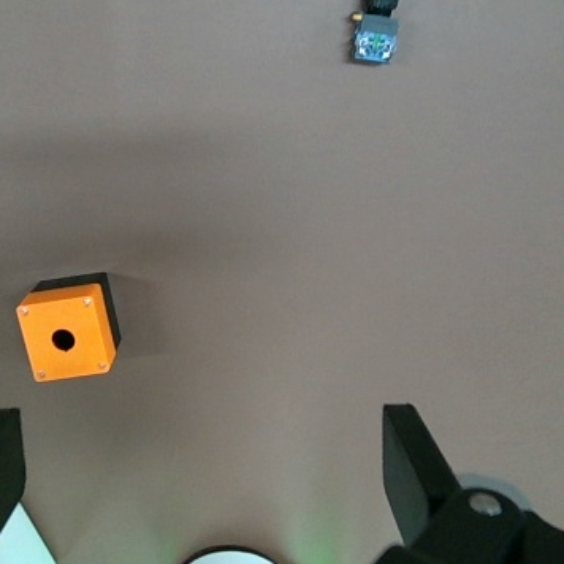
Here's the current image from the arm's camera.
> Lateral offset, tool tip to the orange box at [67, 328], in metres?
0.146 m to the left
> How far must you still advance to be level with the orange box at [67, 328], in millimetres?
386 mm
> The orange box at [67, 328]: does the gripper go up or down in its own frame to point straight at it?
down
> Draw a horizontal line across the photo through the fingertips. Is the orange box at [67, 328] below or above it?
above
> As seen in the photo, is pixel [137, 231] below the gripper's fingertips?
no
